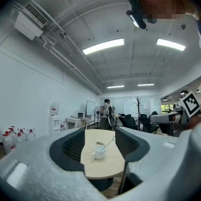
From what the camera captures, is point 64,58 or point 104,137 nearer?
point 104,137

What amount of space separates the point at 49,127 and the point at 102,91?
4.86 meters

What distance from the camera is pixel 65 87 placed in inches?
90.12

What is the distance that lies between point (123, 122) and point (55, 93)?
9.700 ft

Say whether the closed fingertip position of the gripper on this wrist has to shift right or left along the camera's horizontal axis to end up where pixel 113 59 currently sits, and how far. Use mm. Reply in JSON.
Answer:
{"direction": "right", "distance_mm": 718}

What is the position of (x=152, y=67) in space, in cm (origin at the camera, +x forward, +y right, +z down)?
(277.0, 337.0, -214.8)

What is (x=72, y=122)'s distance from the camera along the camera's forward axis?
2.15 metres

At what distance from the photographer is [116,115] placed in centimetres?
439.6

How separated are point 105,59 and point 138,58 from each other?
5.929 ft

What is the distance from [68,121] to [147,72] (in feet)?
18.37

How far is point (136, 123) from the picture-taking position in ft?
10.96

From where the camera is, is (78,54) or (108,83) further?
(108,83)

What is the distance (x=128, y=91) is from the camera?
15.808 ft

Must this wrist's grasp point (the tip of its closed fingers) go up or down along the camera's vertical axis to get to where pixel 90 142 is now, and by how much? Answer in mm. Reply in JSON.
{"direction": "down", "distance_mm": 452}

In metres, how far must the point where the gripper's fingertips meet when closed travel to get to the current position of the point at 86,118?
2.88

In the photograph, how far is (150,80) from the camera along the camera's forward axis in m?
4.01

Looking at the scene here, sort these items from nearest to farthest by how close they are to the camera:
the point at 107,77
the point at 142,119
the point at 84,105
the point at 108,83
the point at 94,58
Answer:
the point at 142,119 < the point at 94,58 < the point at 84,105 < the point at 107,77 < the point at 108,83

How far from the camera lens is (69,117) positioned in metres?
2.46

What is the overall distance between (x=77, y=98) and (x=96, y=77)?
227.5 cm

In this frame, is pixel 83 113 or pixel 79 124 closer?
pixel 79 124

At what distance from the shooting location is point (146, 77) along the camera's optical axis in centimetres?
346.8

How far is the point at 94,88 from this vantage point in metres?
4.30

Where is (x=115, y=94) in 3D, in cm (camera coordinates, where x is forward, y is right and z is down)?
(519.6, 132.1, -54.7)

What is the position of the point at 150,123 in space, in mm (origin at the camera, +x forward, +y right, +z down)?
(1573, 1667, 784)

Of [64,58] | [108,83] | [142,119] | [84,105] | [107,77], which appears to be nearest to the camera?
[64,58]

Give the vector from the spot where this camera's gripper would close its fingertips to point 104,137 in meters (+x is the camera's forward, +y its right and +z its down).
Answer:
(0.689, 0.050, 0.496)

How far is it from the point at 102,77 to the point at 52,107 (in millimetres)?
3918
